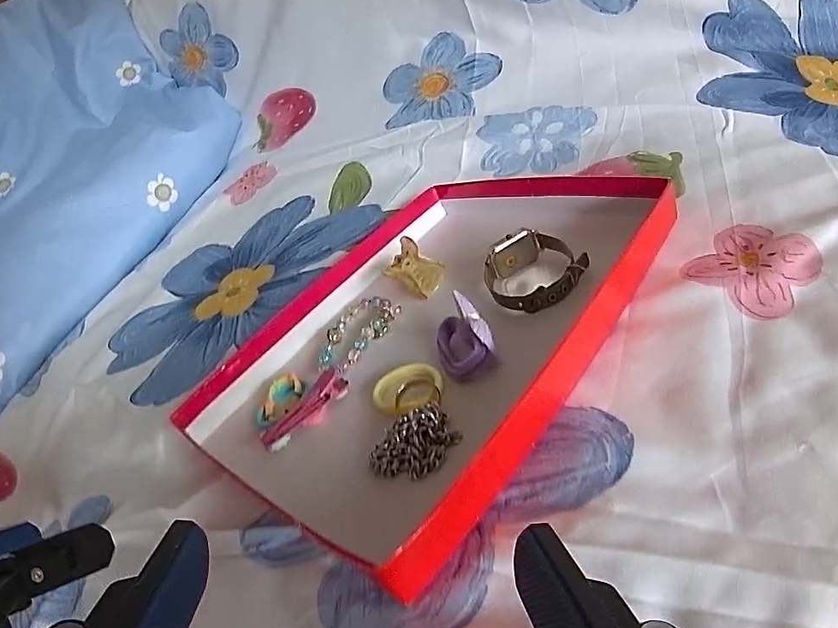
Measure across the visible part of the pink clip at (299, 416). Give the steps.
Actual size ≈ 5.9 cm
Edges: (267, 449), (341, 375)
Apparent size = √((341 - 267)² + (449 - 375)²) = 105 px
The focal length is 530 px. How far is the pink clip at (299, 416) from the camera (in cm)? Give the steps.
Distance from the camera = focal length × actual size / apparent size = 530 × 5.9 / 105 = 29.8 cm
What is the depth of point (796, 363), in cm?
16.9
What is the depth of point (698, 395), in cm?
18.7
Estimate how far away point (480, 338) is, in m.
0.248
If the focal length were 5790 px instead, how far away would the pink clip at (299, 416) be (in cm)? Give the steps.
Distance from the camera = focal length × actual size / apparent size = 5790 × 5.9 / 105 = 325.3 cm
